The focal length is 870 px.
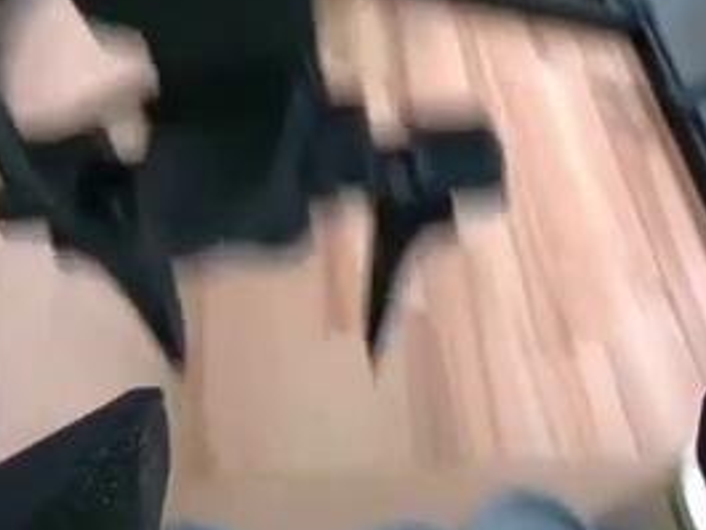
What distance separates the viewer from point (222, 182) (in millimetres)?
243

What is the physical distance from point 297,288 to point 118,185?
0.672 ft

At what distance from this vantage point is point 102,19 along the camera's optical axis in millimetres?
203

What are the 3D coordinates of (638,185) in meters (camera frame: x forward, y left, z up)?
(0.663, -0.221, 0.062)

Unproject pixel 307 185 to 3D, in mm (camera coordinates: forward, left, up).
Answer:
(256, 13, 24)

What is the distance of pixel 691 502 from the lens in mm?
322

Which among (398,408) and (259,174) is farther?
(398,408)

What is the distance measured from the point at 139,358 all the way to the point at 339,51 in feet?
1.00

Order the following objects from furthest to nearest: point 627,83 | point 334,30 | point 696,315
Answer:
point 627,83, point 334,30, point 696,315

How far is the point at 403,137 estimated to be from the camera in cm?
32.3

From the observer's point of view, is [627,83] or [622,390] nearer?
[622,390]

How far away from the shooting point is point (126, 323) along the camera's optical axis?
45.9 cm

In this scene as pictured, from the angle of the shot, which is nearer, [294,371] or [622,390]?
[294,371]

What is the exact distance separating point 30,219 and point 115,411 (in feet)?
0.76

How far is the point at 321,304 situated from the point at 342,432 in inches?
3.21

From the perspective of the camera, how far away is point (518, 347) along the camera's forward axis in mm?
532

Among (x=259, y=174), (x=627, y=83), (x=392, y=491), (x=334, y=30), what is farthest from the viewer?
(x=627, y=83)

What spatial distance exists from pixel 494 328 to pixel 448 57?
25.3cm

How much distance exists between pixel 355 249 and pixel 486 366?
108 mm

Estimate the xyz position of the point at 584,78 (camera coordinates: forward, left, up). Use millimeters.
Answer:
(724, -196, 157)

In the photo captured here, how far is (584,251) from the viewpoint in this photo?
0.60 m

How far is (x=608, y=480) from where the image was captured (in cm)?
44.3

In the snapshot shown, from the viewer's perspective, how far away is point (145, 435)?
0.10m
